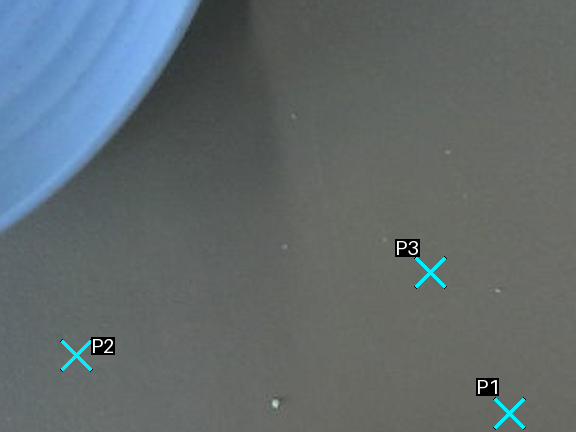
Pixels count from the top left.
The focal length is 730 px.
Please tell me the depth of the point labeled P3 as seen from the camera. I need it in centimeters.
about 17.8 cm
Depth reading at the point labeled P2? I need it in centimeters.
about 18.1 cm
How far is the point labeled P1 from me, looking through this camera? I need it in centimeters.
about 17.6 cm
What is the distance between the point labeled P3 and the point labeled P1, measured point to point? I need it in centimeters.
about 4.0 cm
